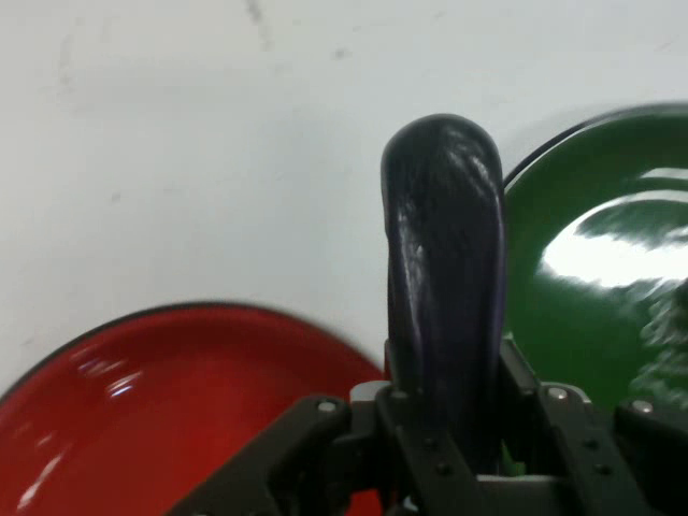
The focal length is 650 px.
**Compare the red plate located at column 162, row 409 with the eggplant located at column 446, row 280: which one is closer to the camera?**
eggplant

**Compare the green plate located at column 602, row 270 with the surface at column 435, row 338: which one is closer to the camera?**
surface at column 435, row 338

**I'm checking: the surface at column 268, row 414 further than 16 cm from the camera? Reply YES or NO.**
YES

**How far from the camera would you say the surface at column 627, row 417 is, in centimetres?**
13.5

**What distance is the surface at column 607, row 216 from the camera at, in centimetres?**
33.2

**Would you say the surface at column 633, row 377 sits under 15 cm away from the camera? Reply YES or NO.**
NO

